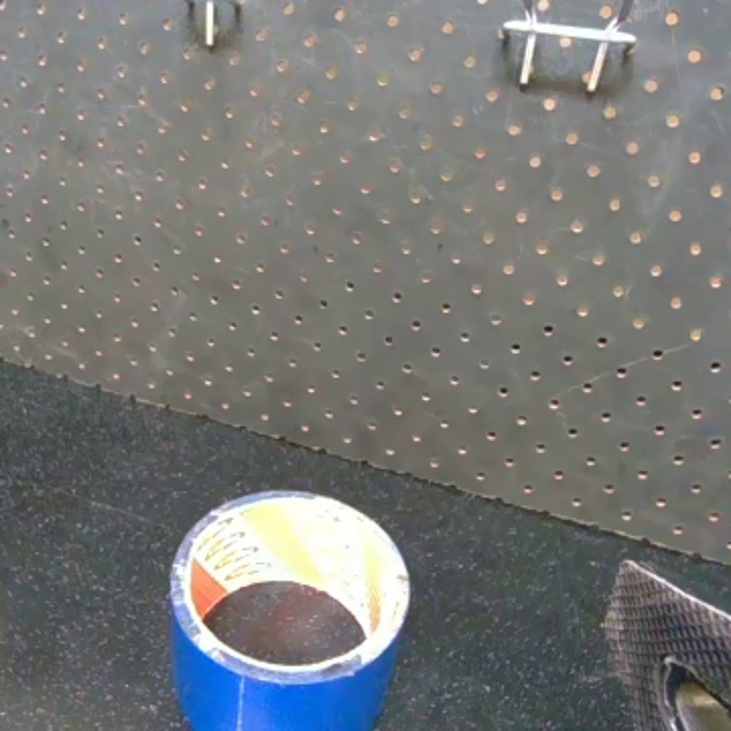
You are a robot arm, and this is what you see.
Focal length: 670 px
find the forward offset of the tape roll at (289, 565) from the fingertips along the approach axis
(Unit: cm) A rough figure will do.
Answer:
15 centimetres.
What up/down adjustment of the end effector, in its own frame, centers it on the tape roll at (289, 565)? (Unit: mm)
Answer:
Down by 147 millimetres.
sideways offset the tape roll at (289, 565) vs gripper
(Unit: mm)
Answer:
Left by 10 millimetres.
